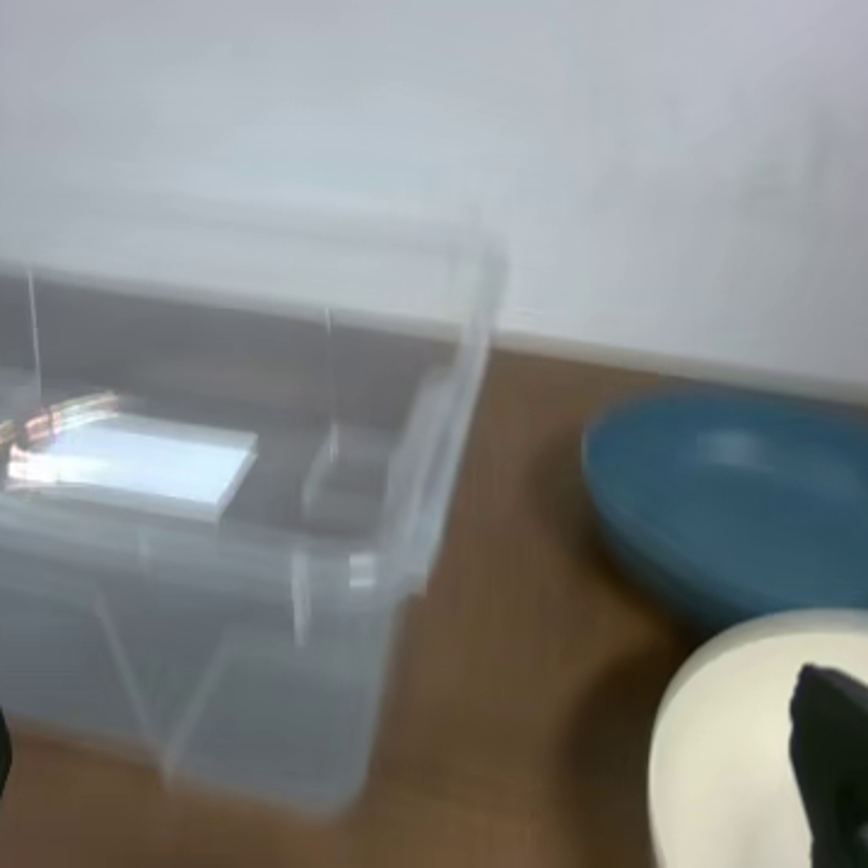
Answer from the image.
The lateral correction needed for the blue bowl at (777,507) is to the right.
For the fingertips to be even with the blue bowl, the arm must advance 12.8 in.
